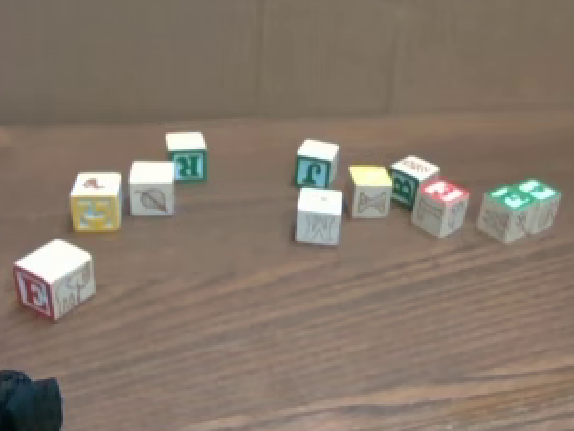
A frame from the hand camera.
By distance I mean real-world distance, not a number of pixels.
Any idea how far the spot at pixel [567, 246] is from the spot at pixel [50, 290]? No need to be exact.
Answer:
14 inches.
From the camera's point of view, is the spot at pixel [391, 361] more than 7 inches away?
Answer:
Yes.
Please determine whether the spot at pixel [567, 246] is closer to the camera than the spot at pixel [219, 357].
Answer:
No.
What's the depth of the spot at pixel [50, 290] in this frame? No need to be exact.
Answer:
14 inches.
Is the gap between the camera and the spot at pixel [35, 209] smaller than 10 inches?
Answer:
No.
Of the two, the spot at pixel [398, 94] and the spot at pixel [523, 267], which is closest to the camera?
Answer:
The spot at pixel [523, 267].
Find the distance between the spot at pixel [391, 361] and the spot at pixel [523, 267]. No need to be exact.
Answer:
6 inches.
